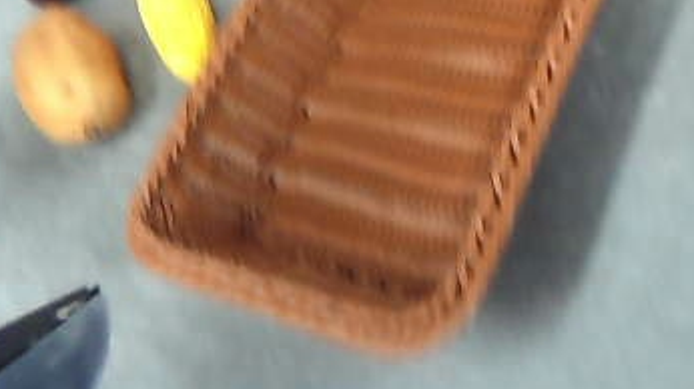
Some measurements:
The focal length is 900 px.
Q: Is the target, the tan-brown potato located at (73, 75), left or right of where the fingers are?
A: left
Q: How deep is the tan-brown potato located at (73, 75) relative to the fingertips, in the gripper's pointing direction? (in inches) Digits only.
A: 15.2
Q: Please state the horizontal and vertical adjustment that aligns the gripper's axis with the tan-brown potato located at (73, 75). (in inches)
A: left 8.3 and down 3.3
